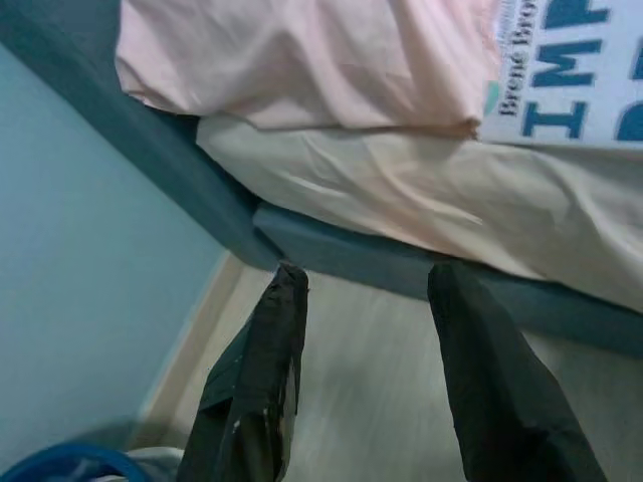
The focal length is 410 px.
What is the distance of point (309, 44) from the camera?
1.014 feet

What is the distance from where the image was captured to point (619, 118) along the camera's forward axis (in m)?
0.28

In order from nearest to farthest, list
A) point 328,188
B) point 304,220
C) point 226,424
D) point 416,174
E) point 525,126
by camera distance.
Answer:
1. point 226,424
2. point 525,126
3. point 416,174
4. point 328,188
5. point 304,220

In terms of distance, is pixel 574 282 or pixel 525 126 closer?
pixel 525 126

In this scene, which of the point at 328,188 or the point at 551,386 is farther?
the point at 328,188

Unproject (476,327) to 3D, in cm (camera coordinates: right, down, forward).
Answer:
(2.8, 1.6, 7.6)

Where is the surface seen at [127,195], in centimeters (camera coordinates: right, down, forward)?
(-26.5, -6.0, 55.0)

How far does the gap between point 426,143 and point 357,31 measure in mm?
102

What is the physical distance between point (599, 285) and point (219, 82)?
0.40 metres

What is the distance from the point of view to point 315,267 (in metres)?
0.76

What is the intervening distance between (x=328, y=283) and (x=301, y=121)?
435 millimetres

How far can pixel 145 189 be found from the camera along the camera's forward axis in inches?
22.57

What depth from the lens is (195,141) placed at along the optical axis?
498 mm

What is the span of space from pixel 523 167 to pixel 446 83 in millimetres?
95

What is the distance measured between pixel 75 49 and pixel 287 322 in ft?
1.35

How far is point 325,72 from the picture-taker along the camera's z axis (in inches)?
12.66

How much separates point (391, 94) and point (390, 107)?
0.53 inches

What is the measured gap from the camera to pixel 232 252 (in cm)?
78.2

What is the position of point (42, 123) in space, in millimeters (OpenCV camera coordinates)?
(-304, -126, 440)

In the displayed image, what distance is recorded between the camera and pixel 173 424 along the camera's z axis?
0.74m

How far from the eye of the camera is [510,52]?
11.85 inches

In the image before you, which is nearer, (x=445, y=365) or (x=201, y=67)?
(x=445, y=365)

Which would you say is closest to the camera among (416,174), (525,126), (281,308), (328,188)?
(281,308)
